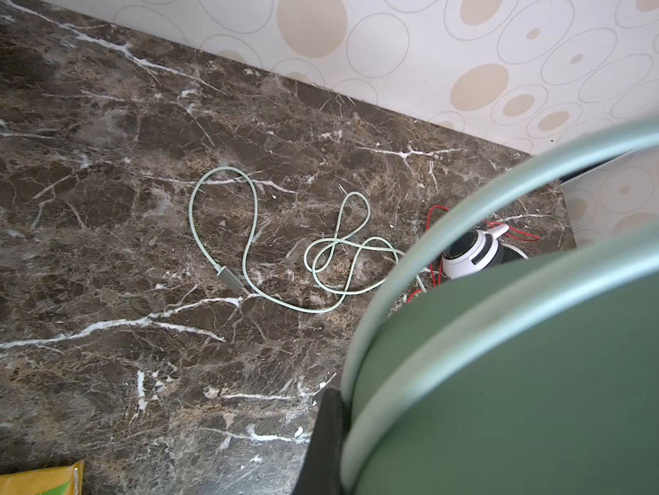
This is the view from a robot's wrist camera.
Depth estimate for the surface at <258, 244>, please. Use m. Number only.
0.406
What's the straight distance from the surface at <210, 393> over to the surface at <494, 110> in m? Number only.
0.700
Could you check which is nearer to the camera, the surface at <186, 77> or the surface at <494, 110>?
surface at <186, 77>
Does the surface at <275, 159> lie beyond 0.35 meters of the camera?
Yes.
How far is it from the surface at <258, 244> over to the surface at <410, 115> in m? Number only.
0.412
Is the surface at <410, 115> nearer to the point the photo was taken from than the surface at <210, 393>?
No.
